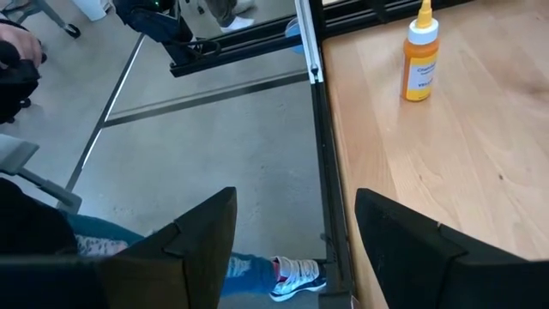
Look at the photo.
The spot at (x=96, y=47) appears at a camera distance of 3.08 meters.
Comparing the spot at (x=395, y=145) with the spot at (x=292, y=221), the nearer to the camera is the spot at (x=395, y=145).
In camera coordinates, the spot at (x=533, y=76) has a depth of 0.32 meters.
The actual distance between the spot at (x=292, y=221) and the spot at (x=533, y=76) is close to 1.00 meters.
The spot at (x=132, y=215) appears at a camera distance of 1.53 meters.
